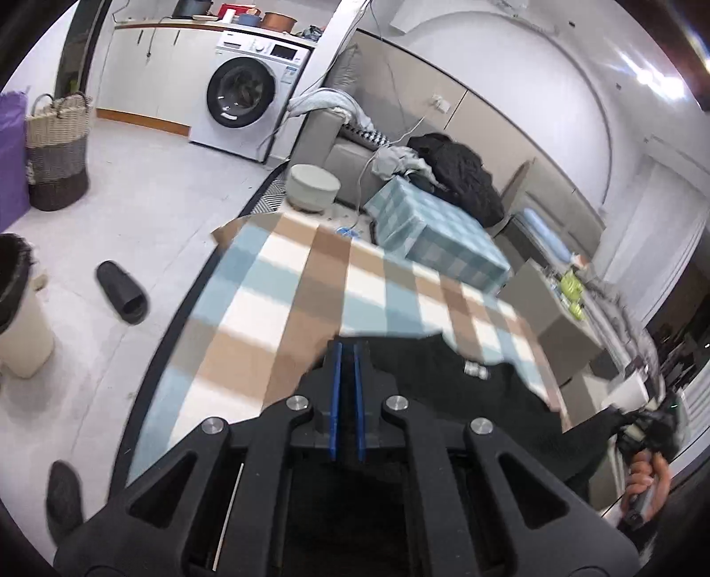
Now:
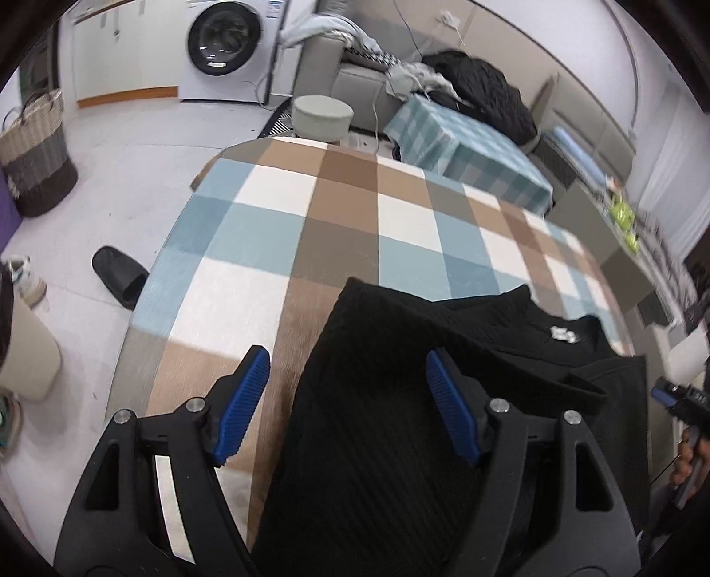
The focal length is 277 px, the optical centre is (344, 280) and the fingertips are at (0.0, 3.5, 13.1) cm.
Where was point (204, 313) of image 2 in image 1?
[241, 316]
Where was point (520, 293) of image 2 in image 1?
[436, 338]
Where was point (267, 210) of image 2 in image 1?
[278, 264]
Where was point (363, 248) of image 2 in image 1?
[335, 296]
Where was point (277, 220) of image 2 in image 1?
[284, 271]
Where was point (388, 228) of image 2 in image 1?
[352, 287]
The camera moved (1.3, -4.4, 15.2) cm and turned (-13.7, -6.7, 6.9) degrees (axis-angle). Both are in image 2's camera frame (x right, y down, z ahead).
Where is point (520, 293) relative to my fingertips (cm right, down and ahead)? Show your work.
In image 1: (436, 338)
Lens distortion: too large to triangulate
Depth by eye ≈ 25.7 cm
Right of the camera ≈ 19.2 cm
Down from the camera ≈ 1.4 cm
Offset = (right, down, depth) - fingertips = (19.2, 1.4, 25.7) - (0.0, 3.5, 13.1) = (19.2, -2.1, 12.6) cm
Between the fingers? no
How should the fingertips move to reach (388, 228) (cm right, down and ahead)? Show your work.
In image 1: (352, 287)
Lens distortion: too large to triangulate
Depth by eye ≈ 26.5 cm
Right of the camera ≈ 4.4 cm
Down from the camera ≈ -5.0 cm
Offset = (right, down, depth) - fingertips = (4.4, -5.0, 26.5) - (0.0, 3.5, 13.1) = (4.4, -8.5, 13.4) cm
Between the fingers? no
